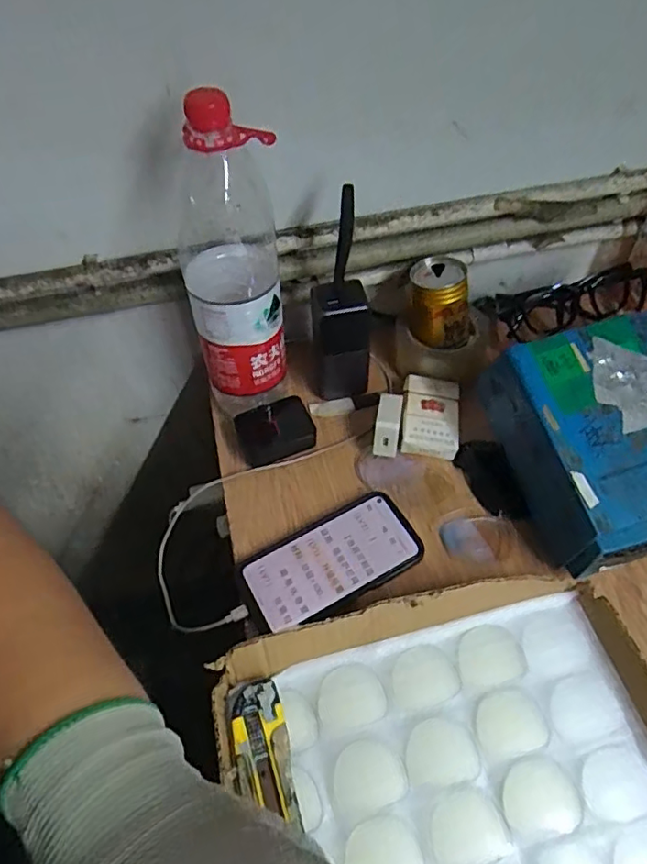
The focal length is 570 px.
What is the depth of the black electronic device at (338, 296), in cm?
57.3
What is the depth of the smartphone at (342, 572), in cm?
51.7
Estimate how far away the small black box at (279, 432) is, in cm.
59.4
